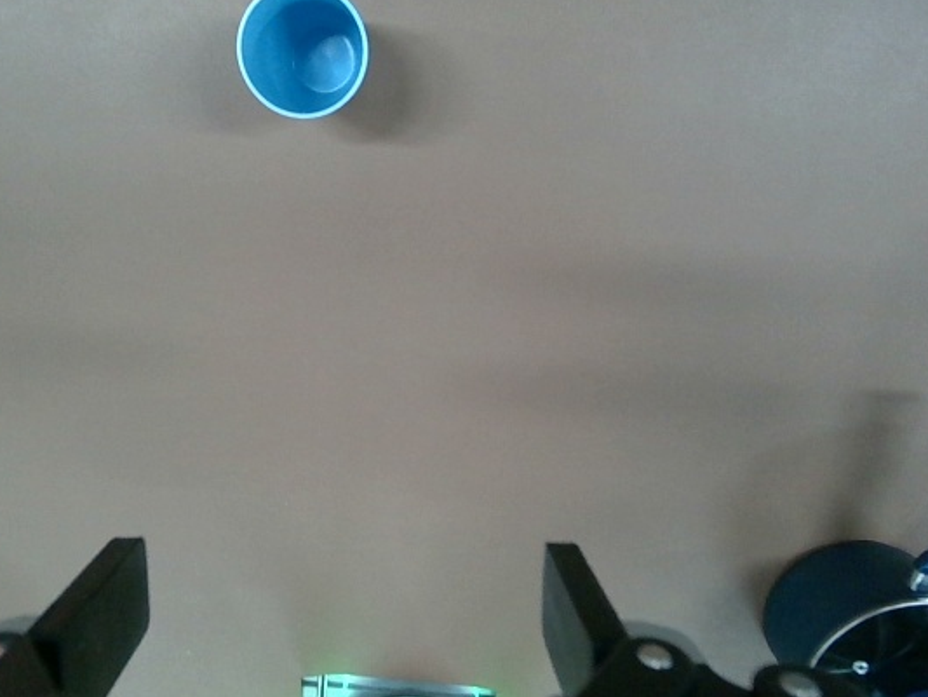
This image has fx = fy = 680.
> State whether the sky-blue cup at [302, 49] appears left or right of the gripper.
left
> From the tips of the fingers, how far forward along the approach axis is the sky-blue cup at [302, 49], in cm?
36 centimeters
